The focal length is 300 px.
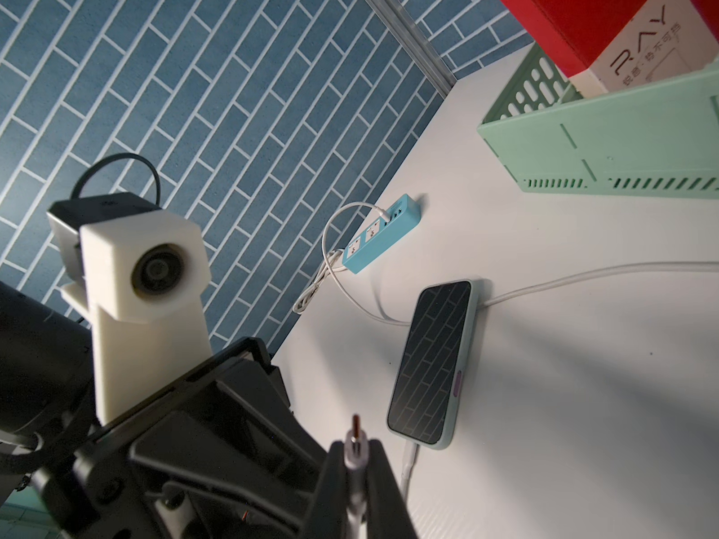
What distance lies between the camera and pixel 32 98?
479 mm

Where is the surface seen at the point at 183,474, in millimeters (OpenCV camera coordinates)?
(-59, 64, 97)

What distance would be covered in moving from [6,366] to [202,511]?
11.0cm

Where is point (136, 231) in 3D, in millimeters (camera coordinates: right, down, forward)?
(-73, -11, 96)

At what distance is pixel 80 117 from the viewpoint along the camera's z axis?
1.669ft

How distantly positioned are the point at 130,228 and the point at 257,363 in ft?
0.25

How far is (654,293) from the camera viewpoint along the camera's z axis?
19.7 centimetres

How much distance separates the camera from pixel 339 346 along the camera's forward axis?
458 mm

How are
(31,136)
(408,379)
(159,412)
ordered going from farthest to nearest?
(31,136) > (408,379) > (159,412)

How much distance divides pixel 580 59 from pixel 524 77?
0.11 metres

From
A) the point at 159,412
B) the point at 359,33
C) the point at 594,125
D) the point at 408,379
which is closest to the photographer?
the point at 159,412

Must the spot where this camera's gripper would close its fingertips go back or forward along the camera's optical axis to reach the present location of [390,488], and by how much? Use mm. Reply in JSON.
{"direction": "back", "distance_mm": 22}

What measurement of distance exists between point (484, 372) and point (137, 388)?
23.9 centimetres

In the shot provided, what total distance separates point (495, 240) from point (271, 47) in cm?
55.1

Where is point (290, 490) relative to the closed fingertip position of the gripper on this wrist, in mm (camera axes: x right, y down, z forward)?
(-21, 18, 9)

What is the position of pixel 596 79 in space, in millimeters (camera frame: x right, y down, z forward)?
(150, -112, 201)

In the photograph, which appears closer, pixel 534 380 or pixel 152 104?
pixel 534 380

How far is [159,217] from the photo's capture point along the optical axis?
106 millimetres

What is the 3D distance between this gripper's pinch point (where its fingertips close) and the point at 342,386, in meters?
0.32

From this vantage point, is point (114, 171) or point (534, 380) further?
point (114, 171)

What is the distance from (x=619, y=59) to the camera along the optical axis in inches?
7.70

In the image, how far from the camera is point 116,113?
20.69 inches

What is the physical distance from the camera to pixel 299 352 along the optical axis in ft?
1.87

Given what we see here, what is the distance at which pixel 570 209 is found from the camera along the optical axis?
278 millimetres

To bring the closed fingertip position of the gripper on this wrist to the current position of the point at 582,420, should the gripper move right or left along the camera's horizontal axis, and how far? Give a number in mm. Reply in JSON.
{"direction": "right", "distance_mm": 139}

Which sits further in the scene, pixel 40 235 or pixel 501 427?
pixel 40 235

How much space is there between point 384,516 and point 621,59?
0.26 m
